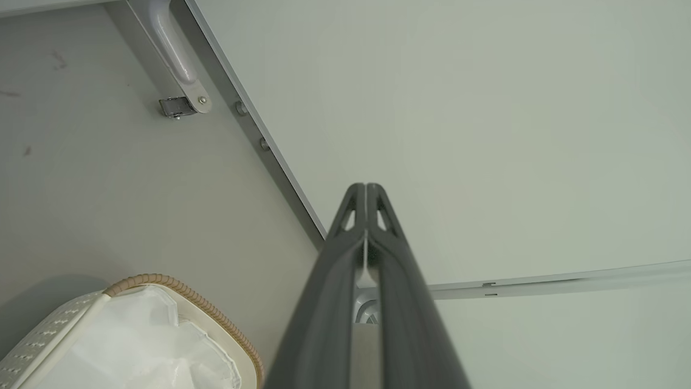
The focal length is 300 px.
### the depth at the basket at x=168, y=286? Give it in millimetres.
369 mm

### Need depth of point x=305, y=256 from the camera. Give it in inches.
35.4 in

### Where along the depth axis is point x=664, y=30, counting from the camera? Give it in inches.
15.5 in

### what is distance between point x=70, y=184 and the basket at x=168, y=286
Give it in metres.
0.212 m

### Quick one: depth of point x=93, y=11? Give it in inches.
18.1 in

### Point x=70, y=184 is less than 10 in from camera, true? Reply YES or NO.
NO

